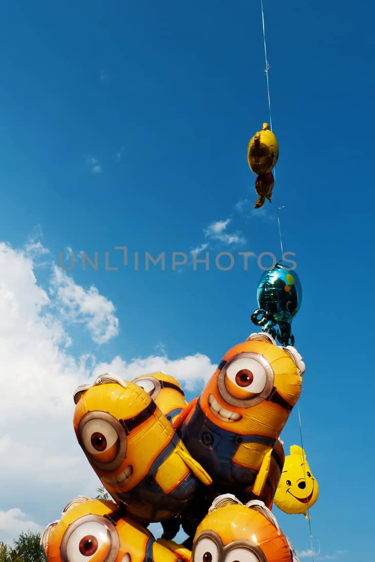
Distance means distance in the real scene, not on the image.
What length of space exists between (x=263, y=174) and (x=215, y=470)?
549 cm

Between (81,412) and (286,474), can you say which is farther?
(286,474)

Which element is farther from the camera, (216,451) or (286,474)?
(286,474)

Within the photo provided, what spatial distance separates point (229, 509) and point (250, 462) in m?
0.65

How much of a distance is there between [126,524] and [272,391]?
2.03 m

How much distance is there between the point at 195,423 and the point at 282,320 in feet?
11.1

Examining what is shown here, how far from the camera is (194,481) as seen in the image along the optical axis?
18.0 feet

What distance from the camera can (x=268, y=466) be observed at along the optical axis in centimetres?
588

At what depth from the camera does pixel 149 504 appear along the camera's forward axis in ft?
17.9

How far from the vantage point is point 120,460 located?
5252mm

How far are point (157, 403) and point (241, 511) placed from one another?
1.97 meters

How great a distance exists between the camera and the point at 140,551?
5318mm

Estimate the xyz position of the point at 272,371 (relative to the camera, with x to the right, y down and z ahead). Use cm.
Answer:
(85, 92, 544)

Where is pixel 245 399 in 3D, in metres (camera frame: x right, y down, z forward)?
(0.57, 1.18, 5.34)

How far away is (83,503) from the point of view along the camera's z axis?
5.86 m

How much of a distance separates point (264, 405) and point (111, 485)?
1734mm

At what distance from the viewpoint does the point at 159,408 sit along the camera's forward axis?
5.82 meters

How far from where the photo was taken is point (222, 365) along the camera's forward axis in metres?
5.65

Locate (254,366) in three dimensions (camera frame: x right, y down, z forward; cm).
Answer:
(67, 86, 545)

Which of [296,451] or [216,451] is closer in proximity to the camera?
[216,451]

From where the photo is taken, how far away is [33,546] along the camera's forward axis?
16.9m
